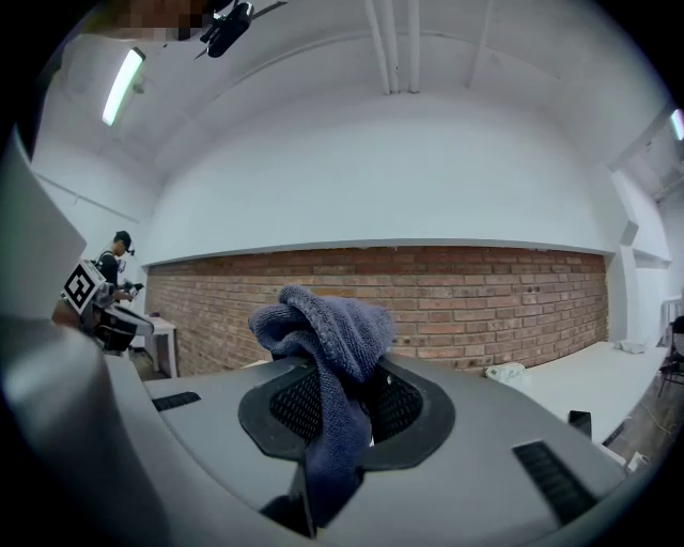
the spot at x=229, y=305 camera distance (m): 0.986
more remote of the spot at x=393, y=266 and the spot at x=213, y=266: spot at x=213, y=266
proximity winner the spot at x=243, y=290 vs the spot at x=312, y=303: spot at x=312, y=303
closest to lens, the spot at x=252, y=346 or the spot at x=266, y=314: spot at x=266, y=314
